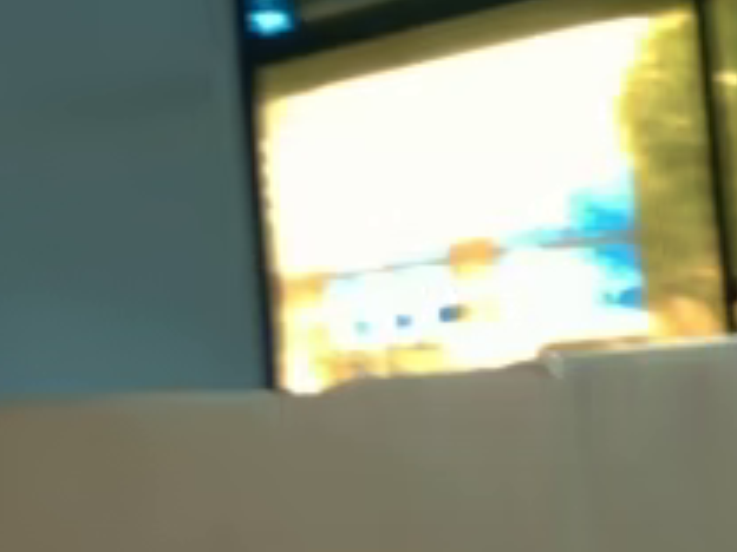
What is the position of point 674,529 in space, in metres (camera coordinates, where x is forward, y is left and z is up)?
(0.746, -0.203, -0.168)

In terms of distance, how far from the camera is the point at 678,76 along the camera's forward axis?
285.9 cm

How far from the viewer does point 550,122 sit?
3044mm

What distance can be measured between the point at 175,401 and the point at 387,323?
2313 mm

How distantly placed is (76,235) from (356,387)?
2.984m

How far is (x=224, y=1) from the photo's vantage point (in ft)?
11.196

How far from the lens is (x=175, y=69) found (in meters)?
3.511

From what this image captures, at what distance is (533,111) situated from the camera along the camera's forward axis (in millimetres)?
3068

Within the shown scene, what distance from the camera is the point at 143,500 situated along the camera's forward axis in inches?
39.65

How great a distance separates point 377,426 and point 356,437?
0.021 metres

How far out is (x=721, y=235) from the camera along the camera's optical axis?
2.792 m

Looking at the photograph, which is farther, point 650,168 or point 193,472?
point 650,168

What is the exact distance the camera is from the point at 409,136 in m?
3.263

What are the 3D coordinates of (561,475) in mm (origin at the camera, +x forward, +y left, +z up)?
(792, -135, -140)

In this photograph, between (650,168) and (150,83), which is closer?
(650,168)

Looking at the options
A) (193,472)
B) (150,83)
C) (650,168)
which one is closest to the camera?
(193,472)

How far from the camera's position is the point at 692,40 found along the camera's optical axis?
9.298 ft

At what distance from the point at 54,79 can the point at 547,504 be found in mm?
3262

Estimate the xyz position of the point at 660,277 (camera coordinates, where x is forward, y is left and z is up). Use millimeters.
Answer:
(2884, -740, -7)

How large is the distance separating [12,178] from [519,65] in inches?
69.95

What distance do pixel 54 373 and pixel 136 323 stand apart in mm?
399

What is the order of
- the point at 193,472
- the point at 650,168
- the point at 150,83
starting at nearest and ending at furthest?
the point at 193,472 < the point at 650,168 < the point at 150,83
